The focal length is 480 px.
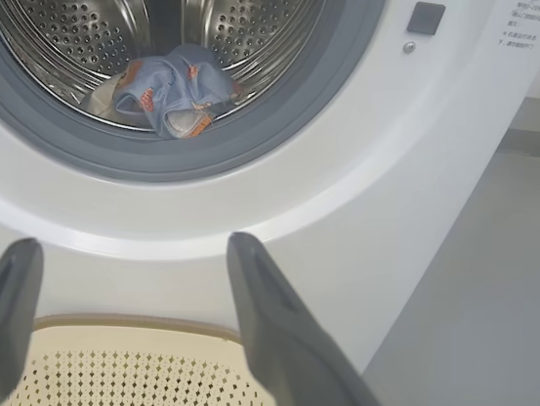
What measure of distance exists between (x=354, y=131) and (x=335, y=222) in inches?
3.22

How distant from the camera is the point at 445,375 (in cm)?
69.9

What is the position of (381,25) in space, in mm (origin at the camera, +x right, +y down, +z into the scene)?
(76, -123, 354)

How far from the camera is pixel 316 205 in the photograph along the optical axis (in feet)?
1.420

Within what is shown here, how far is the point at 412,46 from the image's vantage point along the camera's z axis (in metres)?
0.366

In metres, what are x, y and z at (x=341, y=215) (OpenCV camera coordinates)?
(0.057, 0.011, 0.435)

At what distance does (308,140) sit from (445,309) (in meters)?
0.500

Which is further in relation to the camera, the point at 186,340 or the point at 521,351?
the point at 521,351

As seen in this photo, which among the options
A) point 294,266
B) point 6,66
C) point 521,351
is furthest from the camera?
point 521,351

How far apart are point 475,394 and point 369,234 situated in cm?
35.3

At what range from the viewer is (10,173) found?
1.203ft

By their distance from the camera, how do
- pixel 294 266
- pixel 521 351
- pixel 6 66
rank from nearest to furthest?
1. pixel 6 66
2. pixel 294 266
3. pixel 521 351

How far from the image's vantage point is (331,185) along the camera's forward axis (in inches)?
16.89

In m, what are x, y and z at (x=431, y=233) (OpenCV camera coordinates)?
(0.134, 0.025, 0.462)

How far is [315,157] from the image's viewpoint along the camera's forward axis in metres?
0.413

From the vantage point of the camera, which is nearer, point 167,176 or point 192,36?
point 167,176

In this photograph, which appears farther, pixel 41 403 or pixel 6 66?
pixel 41 403

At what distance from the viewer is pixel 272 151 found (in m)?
0.407

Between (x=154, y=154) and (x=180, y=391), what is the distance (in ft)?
0.912

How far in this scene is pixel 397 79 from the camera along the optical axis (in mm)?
382

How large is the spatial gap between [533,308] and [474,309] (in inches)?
3.93

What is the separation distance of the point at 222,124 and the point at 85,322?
0.776ft

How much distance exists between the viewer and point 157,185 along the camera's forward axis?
408 millimetres
